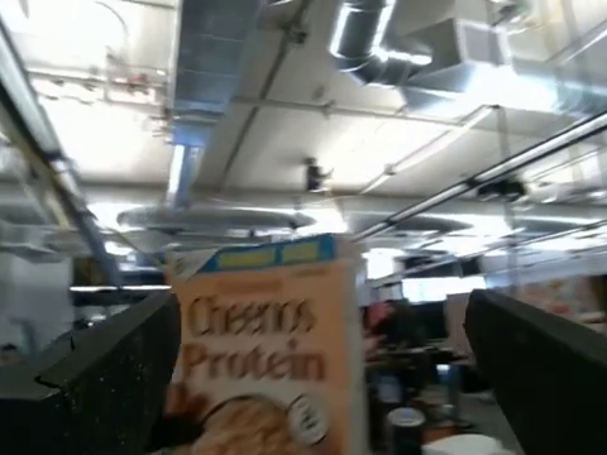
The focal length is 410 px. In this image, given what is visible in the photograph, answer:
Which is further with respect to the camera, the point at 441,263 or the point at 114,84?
the point at 441,263

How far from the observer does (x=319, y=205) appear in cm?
490.3

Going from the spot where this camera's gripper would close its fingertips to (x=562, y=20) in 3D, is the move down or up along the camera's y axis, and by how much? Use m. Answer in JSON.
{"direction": "up", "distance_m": 1.297}

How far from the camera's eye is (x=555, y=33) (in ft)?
8.766

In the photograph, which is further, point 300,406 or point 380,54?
point 380,54

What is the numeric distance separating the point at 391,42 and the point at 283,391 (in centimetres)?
224.8

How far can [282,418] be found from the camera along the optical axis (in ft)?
1.289

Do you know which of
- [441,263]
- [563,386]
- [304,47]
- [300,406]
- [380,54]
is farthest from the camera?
[441,263]

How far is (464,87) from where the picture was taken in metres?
2.515

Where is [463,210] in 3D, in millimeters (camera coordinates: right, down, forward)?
(1936, -206, 5045)

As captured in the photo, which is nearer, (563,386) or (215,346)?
(563,386)

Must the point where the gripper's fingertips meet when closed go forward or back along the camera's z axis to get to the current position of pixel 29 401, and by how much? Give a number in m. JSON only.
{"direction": "back", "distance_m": 0.057}

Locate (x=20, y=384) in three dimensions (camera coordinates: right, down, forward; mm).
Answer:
(-40, 22, 56)

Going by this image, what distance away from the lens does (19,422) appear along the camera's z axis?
50mm

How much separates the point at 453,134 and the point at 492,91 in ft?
4.497

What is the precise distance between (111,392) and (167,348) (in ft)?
0.079

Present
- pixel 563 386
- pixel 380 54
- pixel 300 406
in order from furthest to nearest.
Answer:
pixel 380 54 > pixel 300 406 > pixel 563 386

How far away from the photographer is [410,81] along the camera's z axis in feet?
7.980

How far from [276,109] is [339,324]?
3213mm

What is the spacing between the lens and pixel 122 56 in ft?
8.886

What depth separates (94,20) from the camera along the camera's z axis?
7.885 ft

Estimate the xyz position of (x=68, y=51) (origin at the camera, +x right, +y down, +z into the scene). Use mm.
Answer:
(-1526, -1147, 2611)

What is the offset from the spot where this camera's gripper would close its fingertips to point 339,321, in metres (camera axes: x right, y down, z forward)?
(0.028, 0.073, 0.296)

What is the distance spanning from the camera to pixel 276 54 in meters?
2.859

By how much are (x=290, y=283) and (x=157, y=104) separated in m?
3.055

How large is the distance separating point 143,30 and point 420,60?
5.560ft

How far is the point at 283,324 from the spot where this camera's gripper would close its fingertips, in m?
0.324
